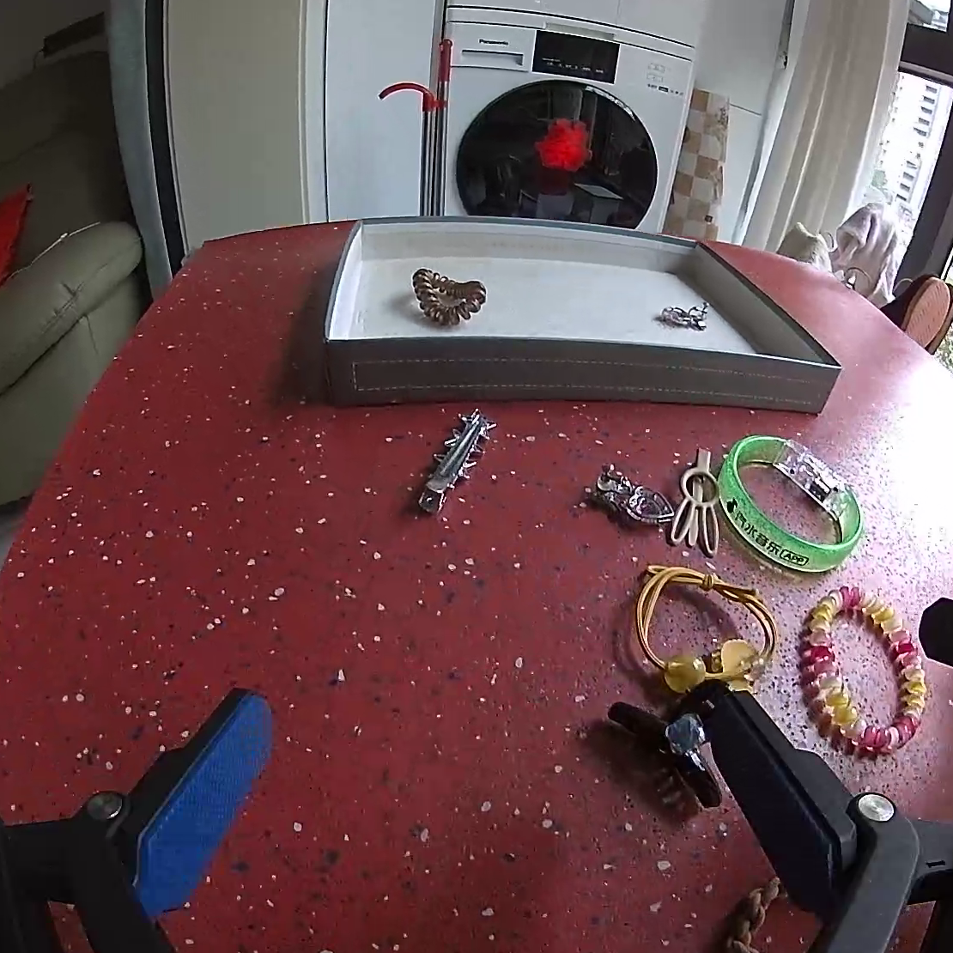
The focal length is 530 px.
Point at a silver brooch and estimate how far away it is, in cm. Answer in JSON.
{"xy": [628, 494], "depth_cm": 20.9}
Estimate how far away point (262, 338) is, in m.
0.290
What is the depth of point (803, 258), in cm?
75.5
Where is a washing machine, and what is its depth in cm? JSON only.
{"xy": [559, 118], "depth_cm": 93.1}
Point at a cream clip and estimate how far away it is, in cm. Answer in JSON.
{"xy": [696, 511], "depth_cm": 21.1}
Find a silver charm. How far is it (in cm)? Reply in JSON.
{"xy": [685, 316], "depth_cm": 32.3}
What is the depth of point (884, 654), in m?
0.173
